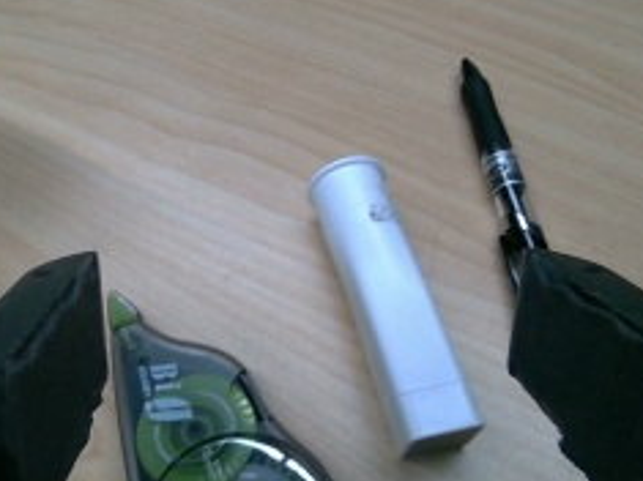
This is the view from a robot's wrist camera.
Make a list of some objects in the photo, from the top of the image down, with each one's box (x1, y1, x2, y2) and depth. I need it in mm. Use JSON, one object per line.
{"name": "black pen", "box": [460, 60, 547, 290], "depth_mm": 204}
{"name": "white cylindrical tube", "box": [309, 156, 482, 456], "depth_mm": 150}

